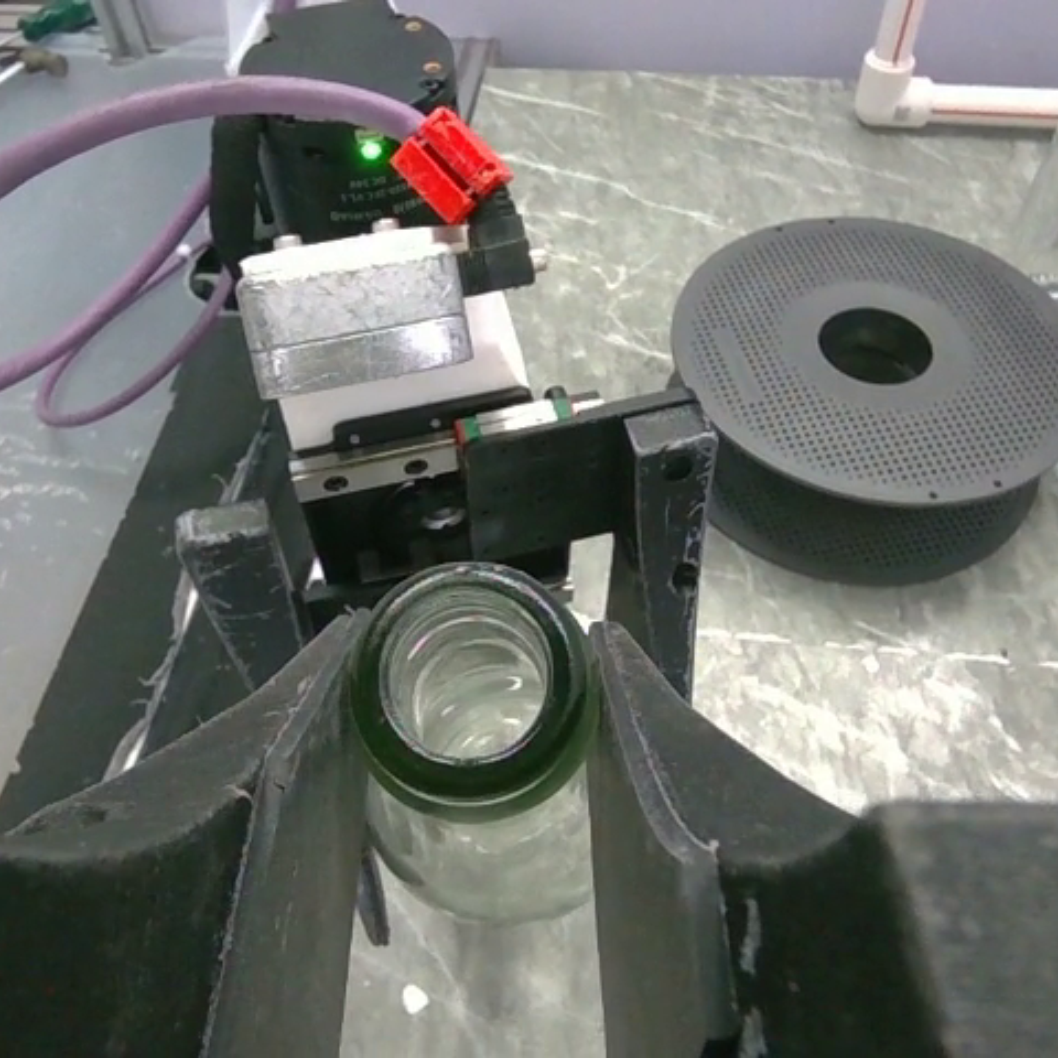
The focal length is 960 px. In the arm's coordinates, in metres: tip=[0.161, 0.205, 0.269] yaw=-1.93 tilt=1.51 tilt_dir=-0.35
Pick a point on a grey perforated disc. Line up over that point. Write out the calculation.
Grey perforated disc: at (880, 358)
Where the gripper would land: (524, 992)
Gap right in the picture ≈ 0.185 m
Gap up in the picture ≈ 0.290 m
Picture right, in the arm's axes = (cos(yaw), sin(yaw)) = (cos(-1.93), sin(-1.93)) = (-0.352, -0.936)
Picture up, in the arm's axes = (-sin(yaw), cos(yaw)) = (0.936, -0.352)
Move = gap right * picture right + gap up * picture up = 0.185 * (-0.352, -0.936) + 0.290 * (0.936, -0.352) = (0.206, -0.275) m
Goal = tip + move = (0.161, 0.205) + (0.206, -0.275) = (0.367, -0.070) m
Distance to move = sqrt(0.206^2 + (-0.275)^2) = 0.344 m
Already lined up (within 0.02 m)? 0.344 >= 0.02, so no
